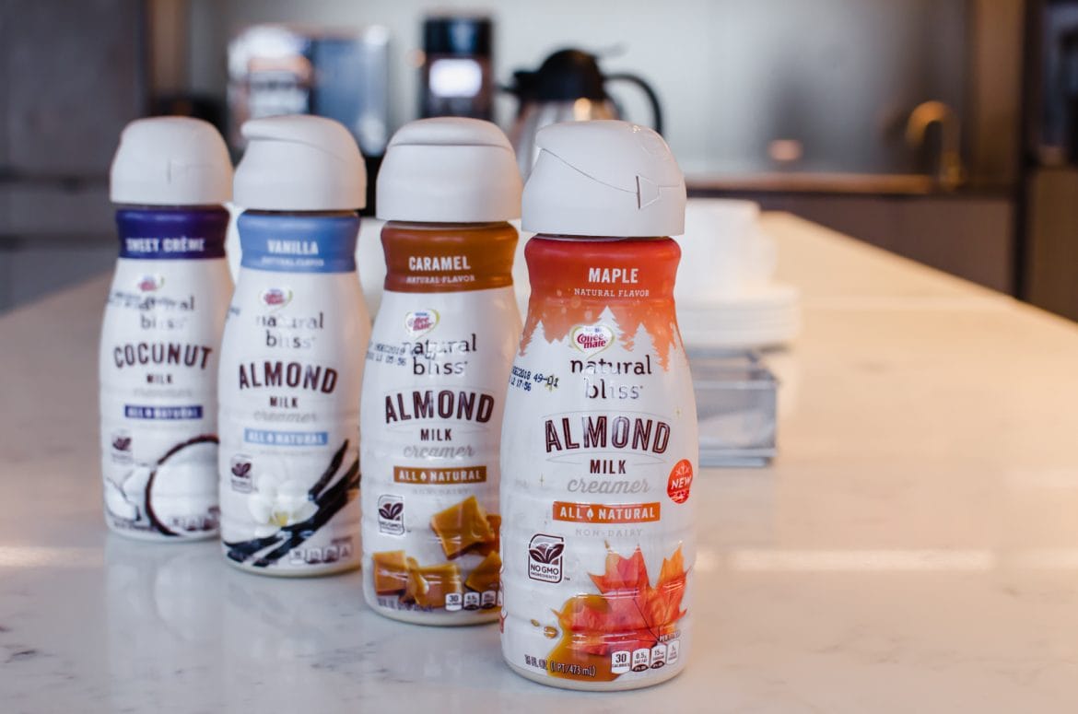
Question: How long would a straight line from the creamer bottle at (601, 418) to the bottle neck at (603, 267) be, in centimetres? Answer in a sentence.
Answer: My estimate is 5.4 cm.

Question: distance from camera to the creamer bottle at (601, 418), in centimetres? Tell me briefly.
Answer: 70.9 cm from the camera.

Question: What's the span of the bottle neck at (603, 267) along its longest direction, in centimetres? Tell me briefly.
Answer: Best guess, 5.3 cm.

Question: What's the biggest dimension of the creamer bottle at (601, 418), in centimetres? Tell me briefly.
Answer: 20.2 cm, roughly.

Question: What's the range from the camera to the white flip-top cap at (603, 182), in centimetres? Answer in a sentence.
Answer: It's roughly 69.8 cm from the lens.

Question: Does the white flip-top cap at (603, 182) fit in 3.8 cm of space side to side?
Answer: No.

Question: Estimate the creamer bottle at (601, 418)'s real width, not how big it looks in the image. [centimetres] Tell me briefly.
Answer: About 6.8 cm, judging by the image.

